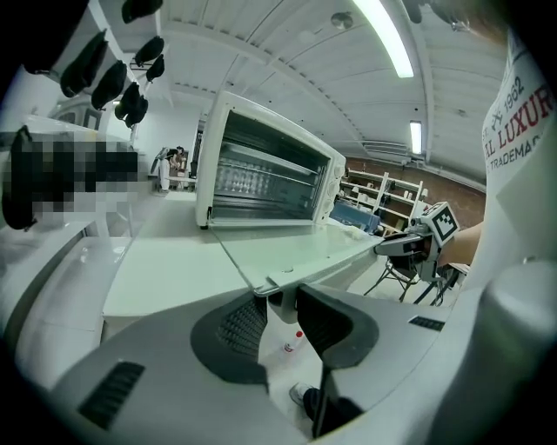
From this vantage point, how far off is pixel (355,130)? 2.88 m
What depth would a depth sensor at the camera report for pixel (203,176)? 0.21 m
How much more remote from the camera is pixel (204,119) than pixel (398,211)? 0.82 m
